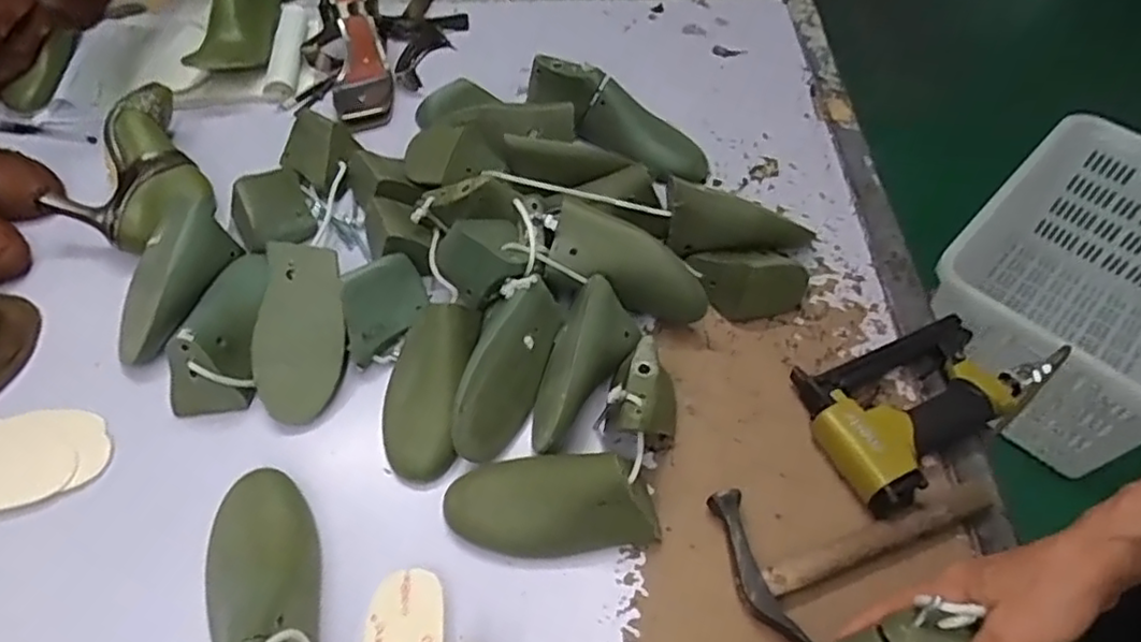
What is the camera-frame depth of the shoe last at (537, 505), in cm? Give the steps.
Opposite edges: (444, 519), (649, 494)
Actual size across the line of sight ≈ 17.0 cm
Size in pixels = √((649 − 444)² + (519 − 494)²) = 207 px
Focal length ≈ 700 px
Distance from the camera = focal length × actual size / size in pixels = 700 × 17.0 / 207 = 57.5 cm
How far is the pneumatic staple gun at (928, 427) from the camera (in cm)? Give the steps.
Opposite edges: (871, 513), (1068, 346)
Actual size across the line of sight ≈ 23.8 cm
Size in pixels = √((1068 − 871)² + (513 − 346)²) = 258 px
Distance from the camera = focal length × actual size / size in pixels = 700 × 23.8 / 258 = 64.6 cm
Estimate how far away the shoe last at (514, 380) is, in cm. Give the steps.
Opposite edges: (537, 275), (469, 461)
Actual size across the line of sight ≈ 18.0 cm
Size in pixels = √((537 − 469)² + (461 − 275)²) = 198 px
Distance from the camera = focal length × actual size / size in pixels = 700 × 18.0 / 198 = 63.6 cm
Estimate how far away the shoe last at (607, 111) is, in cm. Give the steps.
Opposite edges: (532, 63), (706, 179)
Actual size across the line of sight ≈ 25.6 cm
Size in pixels = √((706 − 532)² + (179 − 63)²) = 209 px
Distance from the camera = focal length × actual size / size in pixels = 700 × 25.6 / 209 = 85.7 cm
